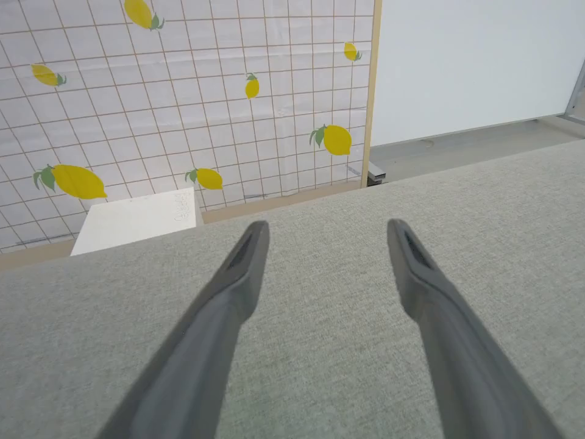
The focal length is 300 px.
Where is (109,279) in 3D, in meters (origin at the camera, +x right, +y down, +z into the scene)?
(-0.125, 0.041, 0.214)

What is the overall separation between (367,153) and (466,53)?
1.769ft

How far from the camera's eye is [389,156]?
1.12 m

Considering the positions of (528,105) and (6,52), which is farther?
(528,105)

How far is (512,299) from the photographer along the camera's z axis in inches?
6.41

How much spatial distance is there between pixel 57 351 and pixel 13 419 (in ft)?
0.12

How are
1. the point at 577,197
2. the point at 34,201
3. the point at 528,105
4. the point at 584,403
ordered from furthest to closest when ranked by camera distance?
the point at 528,105, the point at 34,201, the point at 577,197, the point at 584,403

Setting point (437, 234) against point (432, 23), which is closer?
point (437, 234)

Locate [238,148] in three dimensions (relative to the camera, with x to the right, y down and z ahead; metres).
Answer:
(-0.128, -0.171, 0.722)

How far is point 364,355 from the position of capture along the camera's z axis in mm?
146

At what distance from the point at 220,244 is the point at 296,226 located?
6.0cm

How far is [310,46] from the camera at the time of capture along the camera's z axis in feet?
2.09

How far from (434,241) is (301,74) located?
57.5cm

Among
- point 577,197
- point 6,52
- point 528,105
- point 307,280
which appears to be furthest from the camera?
point 528,105

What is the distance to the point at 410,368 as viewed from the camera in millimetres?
138

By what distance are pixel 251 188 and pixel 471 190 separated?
23.42 inches

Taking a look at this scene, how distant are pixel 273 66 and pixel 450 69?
2.251 feet

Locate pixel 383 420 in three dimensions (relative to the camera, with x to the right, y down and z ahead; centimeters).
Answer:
(3.7, 8.3, 12.2)

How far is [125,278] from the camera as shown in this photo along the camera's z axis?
21.3cm

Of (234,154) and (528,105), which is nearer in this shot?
(234,154)

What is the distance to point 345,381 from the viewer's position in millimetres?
136

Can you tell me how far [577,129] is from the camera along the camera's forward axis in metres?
1.25

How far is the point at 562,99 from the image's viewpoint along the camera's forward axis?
1.20m
